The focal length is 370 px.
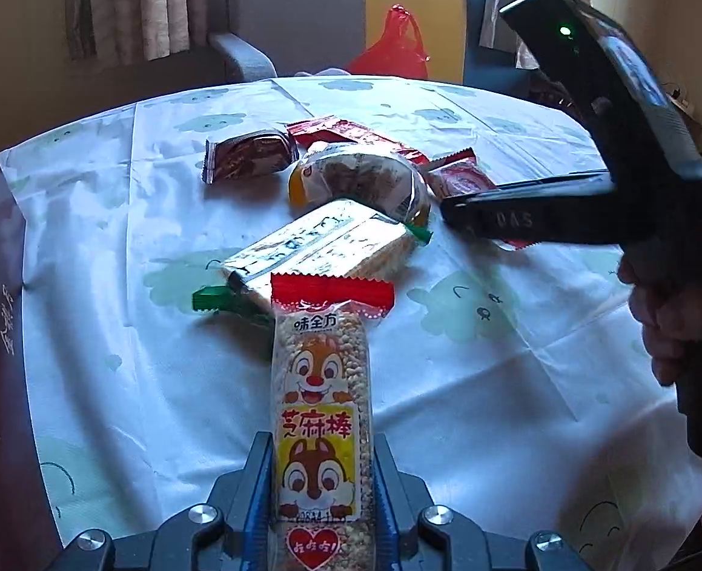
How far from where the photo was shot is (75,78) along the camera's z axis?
0.870 m

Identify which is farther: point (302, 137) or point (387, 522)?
point (302, 137)

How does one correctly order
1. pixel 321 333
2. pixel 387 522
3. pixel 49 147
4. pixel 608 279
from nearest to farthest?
pixel 387 522 → pixel 321 333 → pixel 608 279 → pixel 49 147

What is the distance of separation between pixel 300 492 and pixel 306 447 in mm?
12

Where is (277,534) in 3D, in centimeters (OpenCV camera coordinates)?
(-1.9, 6.5, 8.1)

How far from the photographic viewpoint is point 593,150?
460mm

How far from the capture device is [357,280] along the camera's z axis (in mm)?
128

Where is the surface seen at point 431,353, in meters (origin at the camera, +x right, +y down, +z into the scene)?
(0.035, 0.028, 0.154)

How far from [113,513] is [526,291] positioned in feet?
0.725

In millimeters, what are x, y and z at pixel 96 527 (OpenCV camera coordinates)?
(-85, 78, 83)

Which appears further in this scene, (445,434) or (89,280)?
(89,280)

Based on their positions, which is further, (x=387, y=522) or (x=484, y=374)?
(x=484, y=374)

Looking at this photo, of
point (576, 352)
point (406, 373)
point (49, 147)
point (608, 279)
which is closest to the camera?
point (406, 373)

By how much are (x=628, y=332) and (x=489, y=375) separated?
0.123m

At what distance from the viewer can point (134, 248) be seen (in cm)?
17.9

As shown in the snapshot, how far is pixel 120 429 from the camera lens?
106 millimetres

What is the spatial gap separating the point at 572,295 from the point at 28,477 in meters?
0.282

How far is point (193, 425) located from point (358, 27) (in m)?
1.179

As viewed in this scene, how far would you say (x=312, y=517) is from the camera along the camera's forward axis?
0.266 feet

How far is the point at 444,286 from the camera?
0.186m

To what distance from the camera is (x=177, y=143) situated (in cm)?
27.8

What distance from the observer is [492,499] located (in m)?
0.112
